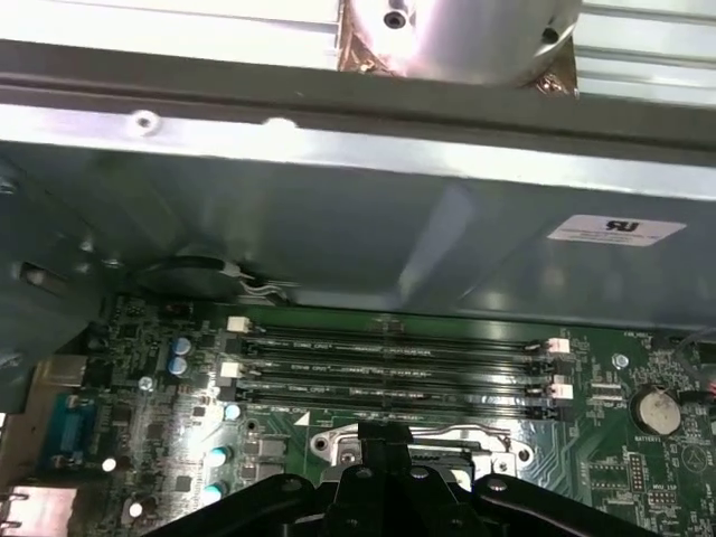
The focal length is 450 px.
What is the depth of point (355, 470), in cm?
11.6
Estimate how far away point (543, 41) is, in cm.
26.0
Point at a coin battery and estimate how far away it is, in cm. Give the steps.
Location: (655, 411)
Edges: (639, 428), (672, 396)
Size in the image = √((672 - 639)² + (428 - 396)²) = 46 px
Actual size ≈ 2.3 cm
Distance = focal length × actual size / size in the image = 450 × 2.3 / 46 = 22.5 cm
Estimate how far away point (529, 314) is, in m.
0.211
